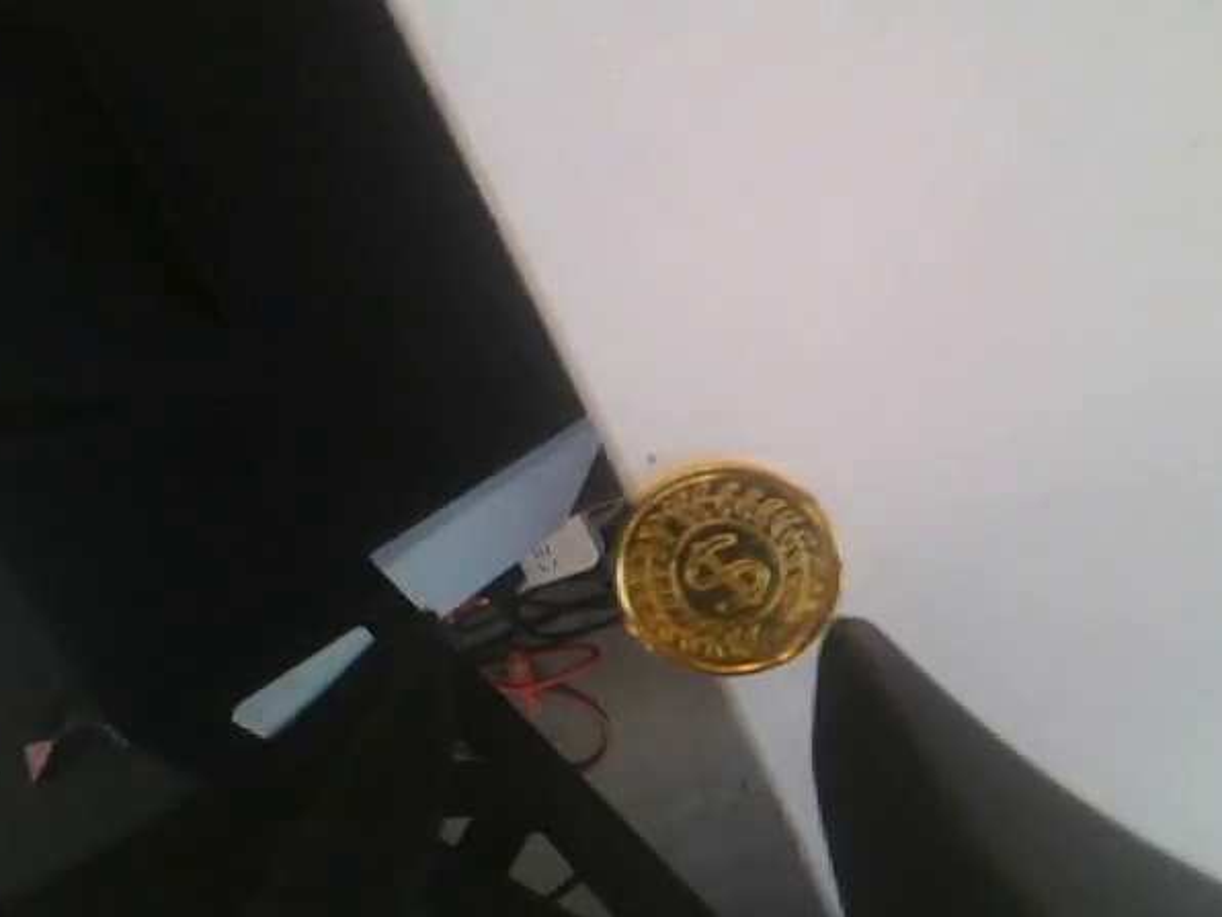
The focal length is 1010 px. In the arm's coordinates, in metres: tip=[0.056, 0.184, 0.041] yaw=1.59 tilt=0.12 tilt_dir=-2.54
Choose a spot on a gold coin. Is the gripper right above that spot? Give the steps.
Gold coin: at (726, 569)
Spot straight below the gripper: (642, 621)
Error right in the image: about 0.012 m
Error up in the image: about 0.009 m
Image right, in the arm's axes = (cos(yaw), sin(yaw)) = (cos(1.59), sin(1.59)) = (-0.019, 1.000)
Image up, in the arm's axes = (-sin(yaw), cos(yaw)) = (-1.000, -0.019)
Move = error right * image right + error up * image up = 0.012 * (-0.019, 1.000) + 0.009 * (-1.000, -0.019) = (-0.009, 0.012) m
Target = tip + move = (0.056, 0.184) + (-0.009, 0.012) = (0.047, 0.196) m
Distance to move = sqrt((-0.009)^2 + 0.012^2) = 0.015 m
Lined up (within 0.02 m)? 0.015 < 0.02, so yes
